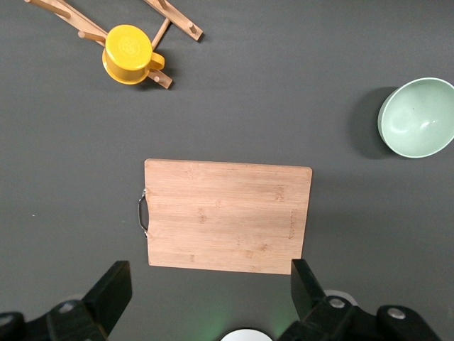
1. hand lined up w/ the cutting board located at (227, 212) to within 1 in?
nope
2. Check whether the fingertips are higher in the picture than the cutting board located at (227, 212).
nope
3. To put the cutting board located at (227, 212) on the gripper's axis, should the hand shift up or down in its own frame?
down
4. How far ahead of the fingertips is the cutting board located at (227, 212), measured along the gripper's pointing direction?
40.1 cm
